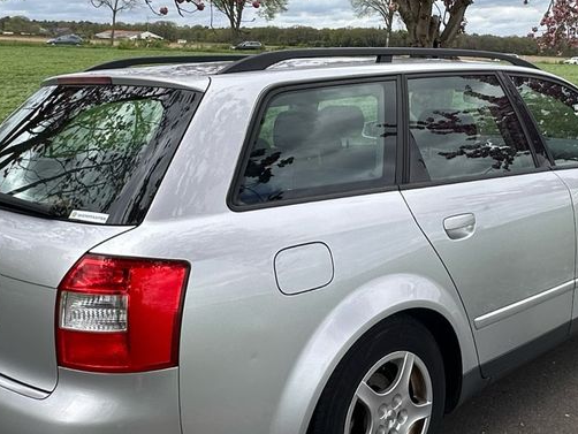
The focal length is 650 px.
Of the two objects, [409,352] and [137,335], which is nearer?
[137,335]

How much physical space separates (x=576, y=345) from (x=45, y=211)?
121 inches

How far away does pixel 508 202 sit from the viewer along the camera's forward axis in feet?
8.95

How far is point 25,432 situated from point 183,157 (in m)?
0.91

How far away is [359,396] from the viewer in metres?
2.29

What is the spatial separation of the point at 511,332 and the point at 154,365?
1644mm

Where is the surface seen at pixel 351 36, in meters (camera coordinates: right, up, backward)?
(2.18, 6.21, -22.21)

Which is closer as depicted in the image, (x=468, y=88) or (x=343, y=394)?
(x=343, y=394)

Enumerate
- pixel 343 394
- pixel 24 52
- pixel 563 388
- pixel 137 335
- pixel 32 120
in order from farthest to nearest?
pixel 24 52, pixel 563 388, pixel 32 120, pixel 343 394, pixel 137 335

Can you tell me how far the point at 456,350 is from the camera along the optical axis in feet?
8.47

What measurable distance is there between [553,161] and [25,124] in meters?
2.35

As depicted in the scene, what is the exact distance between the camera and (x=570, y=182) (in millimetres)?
3086

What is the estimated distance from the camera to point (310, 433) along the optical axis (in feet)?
7.16

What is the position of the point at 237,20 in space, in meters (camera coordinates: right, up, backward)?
(-0.56, 2.22, -7.41)

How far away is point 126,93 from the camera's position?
2388 mm

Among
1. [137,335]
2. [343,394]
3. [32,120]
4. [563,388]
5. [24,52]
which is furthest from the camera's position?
[24,52]

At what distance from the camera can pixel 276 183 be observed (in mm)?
2180

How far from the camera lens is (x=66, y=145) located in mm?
2364

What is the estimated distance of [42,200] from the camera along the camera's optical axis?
7.11 ft

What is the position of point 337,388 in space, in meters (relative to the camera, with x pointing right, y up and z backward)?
(0.17, -0.57, -2.18)

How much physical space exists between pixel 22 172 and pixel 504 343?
6.69ft

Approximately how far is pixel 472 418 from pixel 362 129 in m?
1.54

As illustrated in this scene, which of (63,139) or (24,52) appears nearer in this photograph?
(63,139)
